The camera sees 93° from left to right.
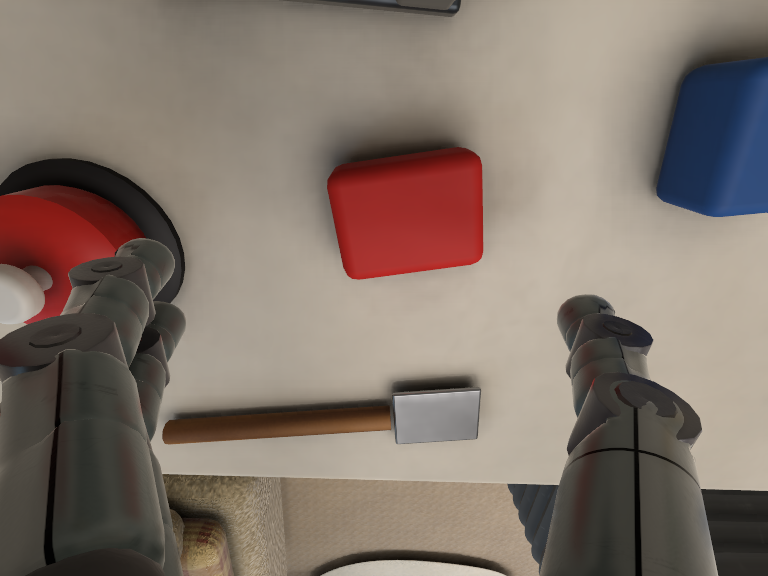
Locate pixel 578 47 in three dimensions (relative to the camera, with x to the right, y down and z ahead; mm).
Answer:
(97, -119, 180)

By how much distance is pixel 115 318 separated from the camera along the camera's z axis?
3.04 inches

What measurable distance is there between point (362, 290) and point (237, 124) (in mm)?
118

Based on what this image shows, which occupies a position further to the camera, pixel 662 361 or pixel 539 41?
pixel 662 361

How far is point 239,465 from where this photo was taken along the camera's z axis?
310mm

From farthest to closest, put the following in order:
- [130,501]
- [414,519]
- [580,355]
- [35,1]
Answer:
[414,519] → [35,1] → [580,355] → [130,501]

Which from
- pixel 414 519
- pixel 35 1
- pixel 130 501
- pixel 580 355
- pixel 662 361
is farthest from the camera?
pixel 414 519

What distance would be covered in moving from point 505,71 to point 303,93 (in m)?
0.104

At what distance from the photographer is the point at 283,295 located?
23.8 centimetres

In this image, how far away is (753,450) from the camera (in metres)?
0.317

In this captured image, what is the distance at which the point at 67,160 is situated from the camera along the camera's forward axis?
7.61 inches

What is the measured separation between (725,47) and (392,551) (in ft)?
7.014

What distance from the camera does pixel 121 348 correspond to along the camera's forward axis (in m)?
0.073

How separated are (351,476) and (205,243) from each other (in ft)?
0.760

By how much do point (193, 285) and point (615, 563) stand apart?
244 millimetres

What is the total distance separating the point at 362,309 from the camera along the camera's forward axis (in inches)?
9.62

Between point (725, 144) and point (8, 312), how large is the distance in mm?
333

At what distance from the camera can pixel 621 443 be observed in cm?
6.6

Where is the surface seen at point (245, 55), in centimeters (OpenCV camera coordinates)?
(-6.8, -11.4, 17.9)

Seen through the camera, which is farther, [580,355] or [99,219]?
[99,219]

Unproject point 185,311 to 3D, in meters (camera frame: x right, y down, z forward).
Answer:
(-0.132, 0.016, 0.242)

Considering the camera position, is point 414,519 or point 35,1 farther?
point 414,519

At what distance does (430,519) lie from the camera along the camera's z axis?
1.672m
